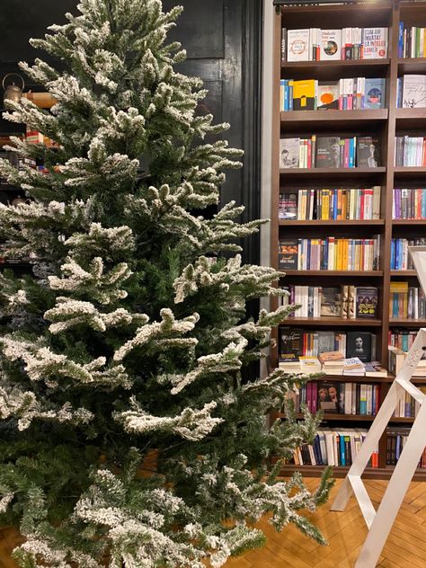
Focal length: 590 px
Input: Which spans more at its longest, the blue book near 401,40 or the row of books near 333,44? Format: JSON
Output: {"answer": "row of books"}
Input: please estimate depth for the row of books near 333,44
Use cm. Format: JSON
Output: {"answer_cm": 364}
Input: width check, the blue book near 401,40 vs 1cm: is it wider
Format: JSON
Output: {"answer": true}
